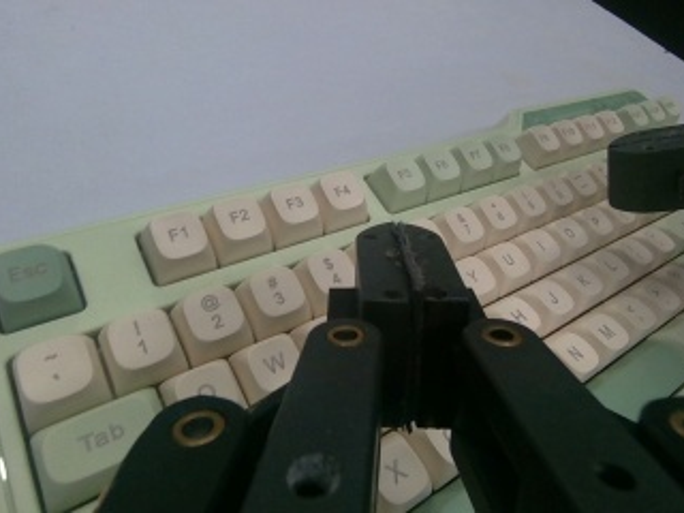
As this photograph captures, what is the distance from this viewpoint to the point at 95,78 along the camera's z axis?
0.755 ft

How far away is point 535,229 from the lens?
0.597 feet

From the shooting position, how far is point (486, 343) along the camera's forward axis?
69mm

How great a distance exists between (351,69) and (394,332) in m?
0.252

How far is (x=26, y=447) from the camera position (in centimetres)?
10.2

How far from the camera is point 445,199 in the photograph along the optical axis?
7.28 inches

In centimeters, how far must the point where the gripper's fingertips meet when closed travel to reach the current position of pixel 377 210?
6.4

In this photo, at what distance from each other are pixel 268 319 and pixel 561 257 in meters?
0.117

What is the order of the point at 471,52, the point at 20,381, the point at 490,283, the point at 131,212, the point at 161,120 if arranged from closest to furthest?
the point at 20,381, the point at 490,283, the point at 131,212, the point at 161,120, the point at 471,52

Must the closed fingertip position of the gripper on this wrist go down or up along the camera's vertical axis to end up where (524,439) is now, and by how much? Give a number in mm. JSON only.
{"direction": "down", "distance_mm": 19}

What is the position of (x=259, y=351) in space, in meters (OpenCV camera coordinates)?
(-0.022, 0.025, 0.123)

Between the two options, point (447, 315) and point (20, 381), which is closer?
point (447, 315)

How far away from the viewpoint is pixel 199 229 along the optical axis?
5.33 inches

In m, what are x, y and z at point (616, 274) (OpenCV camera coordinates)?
(0.106, 0.007, 0.178)

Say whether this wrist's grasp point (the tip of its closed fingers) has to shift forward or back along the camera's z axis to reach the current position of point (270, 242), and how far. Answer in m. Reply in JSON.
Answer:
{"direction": "forward", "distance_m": 0.035}

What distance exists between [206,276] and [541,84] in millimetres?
310

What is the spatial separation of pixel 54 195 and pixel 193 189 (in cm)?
5.2

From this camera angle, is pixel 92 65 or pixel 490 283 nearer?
pixel 490 283

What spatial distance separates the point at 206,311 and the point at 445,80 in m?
0.254

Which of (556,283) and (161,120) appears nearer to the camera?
(556,283)

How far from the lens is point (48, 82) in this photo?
0.723ft

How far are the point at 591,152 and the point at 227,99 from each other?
189mm

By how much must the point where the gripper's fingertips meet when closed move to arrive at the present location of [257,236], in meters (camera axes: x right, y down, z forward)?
(-0.037, -0.008, 0.030)

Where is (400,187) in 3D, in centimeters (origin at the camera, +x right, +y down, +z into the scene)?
(2.2, -2.5, 17.0)

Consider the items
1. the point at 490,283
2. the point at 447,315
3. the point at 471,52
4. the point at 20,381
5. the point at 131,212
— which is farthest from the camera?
the point at 471,52

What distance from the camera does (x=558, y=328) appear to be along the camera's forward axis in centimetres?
16.2

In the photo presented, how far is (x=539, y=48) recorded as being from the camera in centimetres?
38.6
